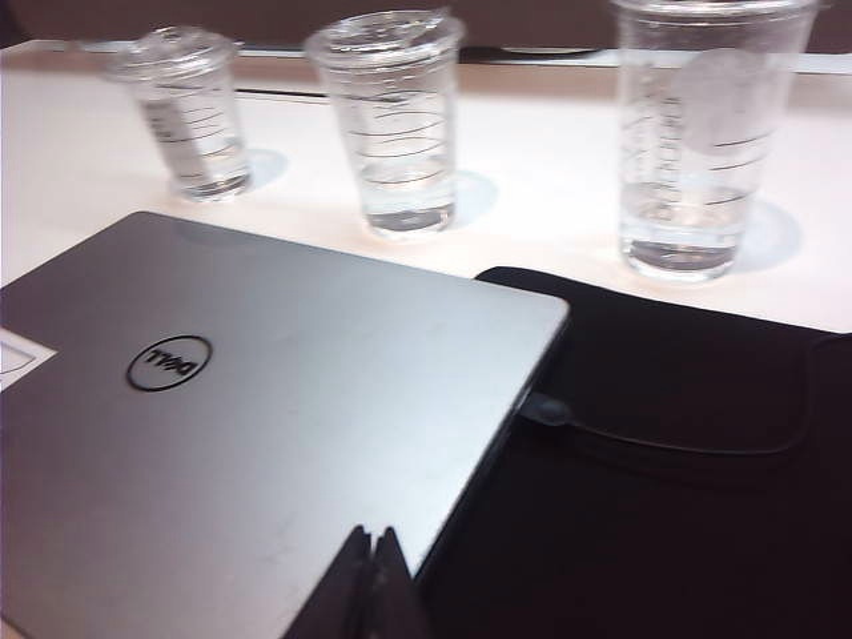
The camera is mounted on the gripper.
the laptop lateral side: left
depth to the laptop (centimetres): 26.8
